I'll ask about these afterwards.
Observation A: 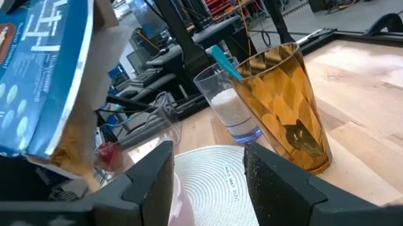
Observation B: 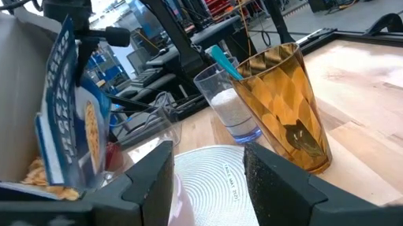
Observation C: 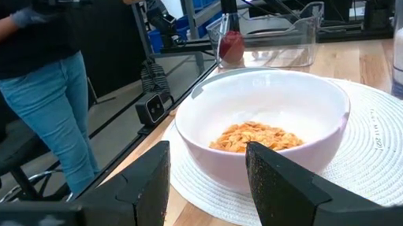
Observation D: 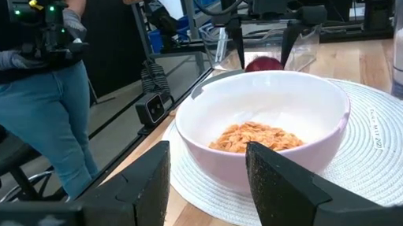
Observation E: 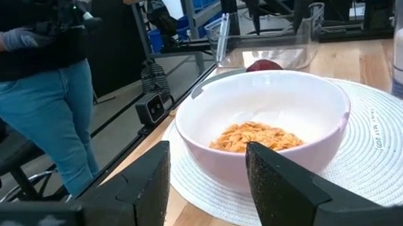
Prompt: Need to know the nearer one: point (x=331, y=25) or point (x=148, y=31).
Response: Point (x=331, y=25)

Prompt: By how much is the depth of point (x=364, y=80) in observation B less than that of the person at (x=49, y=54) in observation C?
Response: 45.8 cm

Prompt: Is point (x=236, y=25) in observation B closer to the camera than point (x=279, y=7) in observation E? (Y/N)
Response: N

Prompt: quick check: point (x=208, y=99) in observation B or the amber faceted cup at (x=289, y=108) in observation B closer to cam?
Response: The amber faceted cup at (x=289, y=108) in observation B

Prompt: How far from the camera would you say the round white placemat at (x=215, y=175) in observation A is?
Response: 44.2 cm

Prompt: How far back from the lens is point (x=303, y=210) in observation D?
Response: 6.9 cm

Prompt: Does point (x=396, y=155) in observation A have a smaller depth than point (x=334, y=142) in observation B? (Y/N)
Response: Y

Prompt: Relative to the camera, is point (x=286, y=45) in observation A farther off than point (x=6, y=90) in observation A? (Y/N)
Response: Y

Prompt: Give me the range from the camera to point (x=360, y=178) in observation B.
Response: 29.7 cm

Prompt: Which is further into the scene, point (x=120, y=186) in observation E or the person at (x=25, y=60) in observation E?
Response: The person at (x=25, y=60) in observation E

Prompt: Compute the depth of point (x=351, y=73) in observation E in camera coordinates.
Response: 51.5 cm

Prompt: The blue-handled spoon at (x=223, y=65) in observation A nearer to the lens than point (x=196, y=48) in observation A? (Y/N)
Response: Y

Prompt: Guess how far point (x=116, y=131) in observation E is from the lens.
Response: 238.8 cm

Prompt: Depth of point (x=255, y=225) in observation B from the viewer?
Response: 31.1 cm

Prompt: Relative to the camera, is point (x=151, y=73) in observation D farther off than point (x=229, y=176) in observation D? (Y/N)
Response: Y

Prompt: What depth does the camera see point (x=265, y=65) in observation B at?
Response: 34.4 cm

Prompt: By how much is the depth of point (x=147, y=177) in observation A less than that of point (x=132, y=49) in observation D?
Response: 309.4 cm

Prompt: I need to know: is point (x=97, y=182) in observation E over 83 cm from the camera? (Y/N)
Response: N

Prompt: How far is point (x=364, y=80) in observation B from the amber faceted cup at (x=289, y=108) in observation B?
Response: 27.0 cm

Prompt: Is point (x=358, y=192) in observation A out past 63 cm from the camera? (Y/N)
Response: N

